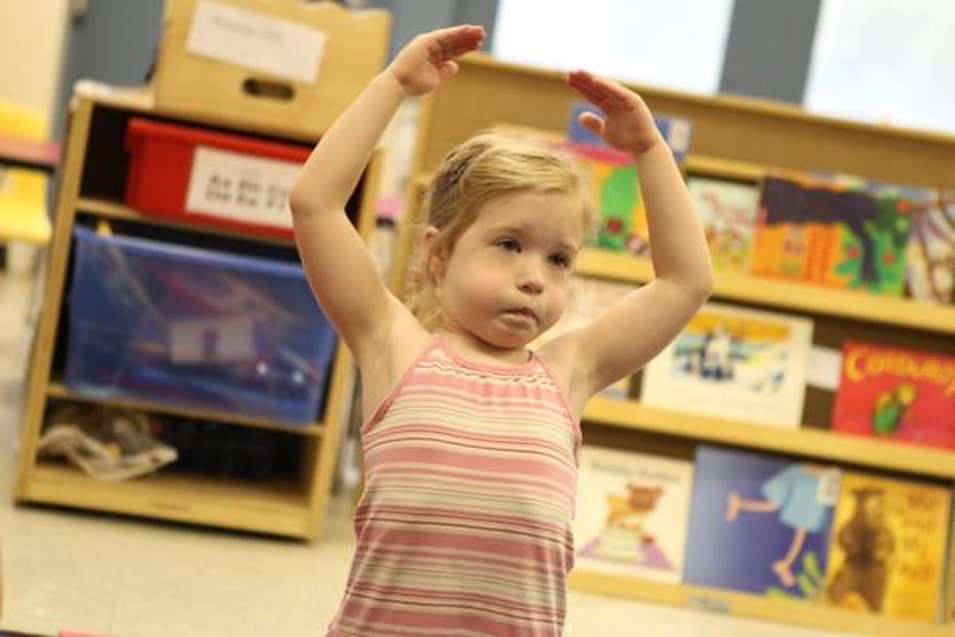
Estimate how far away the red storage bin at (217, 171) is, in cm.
269.1
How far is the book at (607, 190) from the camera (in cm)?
288.7
